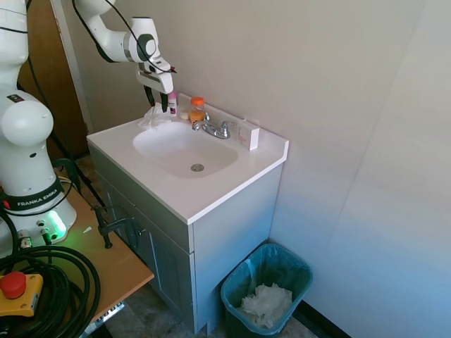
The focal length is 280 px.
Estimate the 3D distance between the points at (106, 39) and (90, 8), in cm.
18.1
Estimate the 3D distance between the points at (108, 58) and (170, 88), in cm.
23.2
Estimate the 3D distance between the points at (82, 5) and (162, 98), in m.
0.424
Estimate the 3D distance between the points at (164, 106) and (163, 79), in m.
0.135
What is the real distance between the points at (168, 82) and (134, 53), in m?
0.165
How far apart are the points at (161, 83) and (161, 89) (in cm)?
3.0
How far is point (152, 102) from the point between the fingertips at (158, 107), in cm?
4.1
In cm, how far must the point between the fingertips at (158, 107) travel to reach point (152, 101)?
4.3
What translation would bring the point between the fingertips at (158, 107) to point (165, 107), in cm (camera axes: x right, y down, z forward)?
3.8, 0.8, -3.7
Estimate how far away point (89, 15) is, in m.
0.761
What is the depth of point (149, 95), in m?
1.162
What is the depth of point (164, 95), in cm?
109.4
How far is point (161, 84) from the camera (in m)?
1.042
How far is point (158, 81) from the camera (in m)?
1.048
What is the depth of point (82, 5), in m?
0.722
